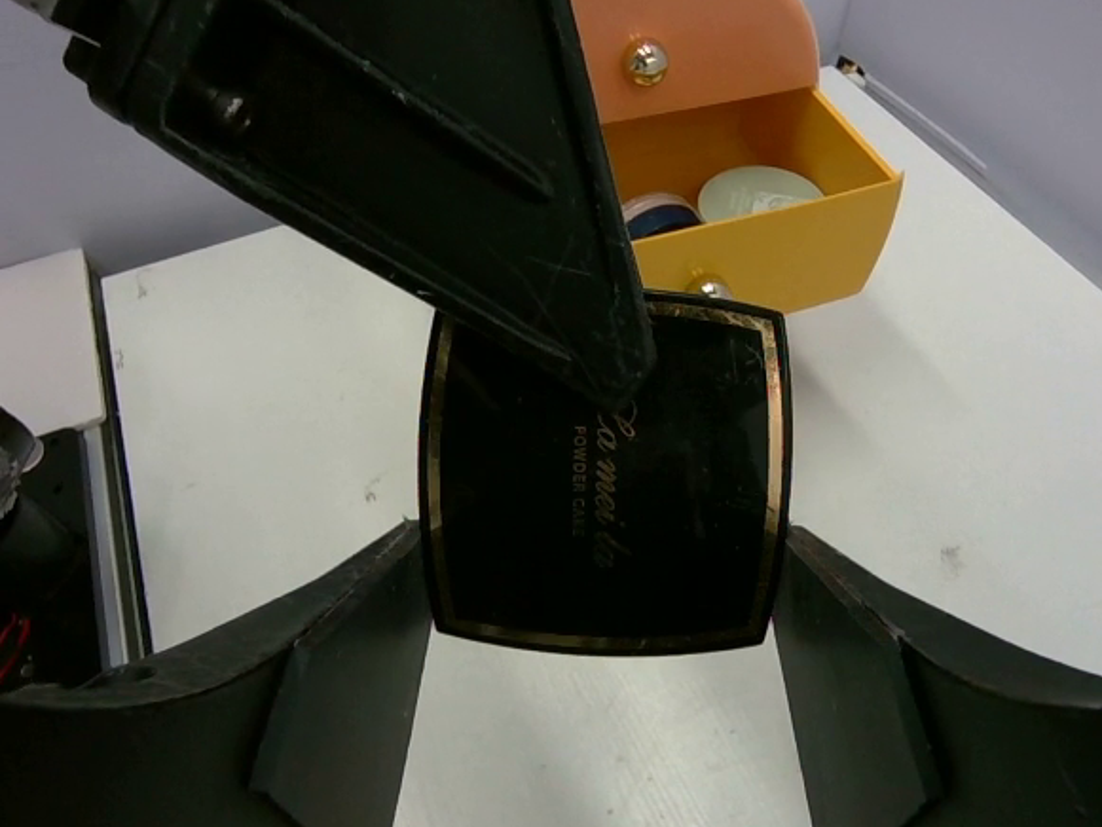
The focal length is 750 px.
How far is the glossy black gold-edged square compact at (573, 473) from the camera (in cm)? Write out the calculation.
Real size ~ 6.5 cm
Edge pixels: (422, 473), (789, 473)
Size in the image = 789 - 422 = 367 px
Distance = focal length * real size / size in the image = 750 * 6.5 / 367 = 13.3 cm
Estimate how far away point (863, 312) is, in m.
0.559
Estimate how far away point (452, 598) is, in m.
0.130
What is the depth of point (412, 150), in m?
0.109
